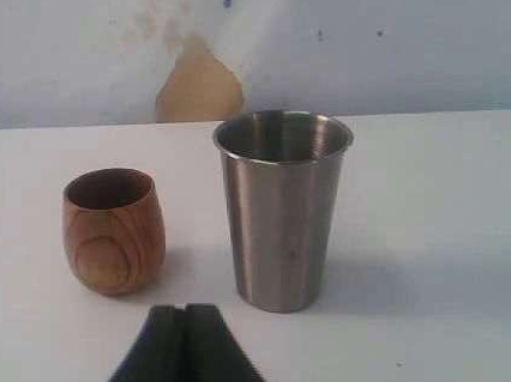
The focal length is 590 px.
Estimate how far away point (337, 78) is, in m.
0.699
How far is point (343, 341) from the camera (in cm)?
36.8
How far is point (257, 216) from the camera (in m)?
0.362
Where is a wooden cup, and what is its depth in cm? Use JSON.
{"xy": [112, 232], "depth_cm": 38.2}
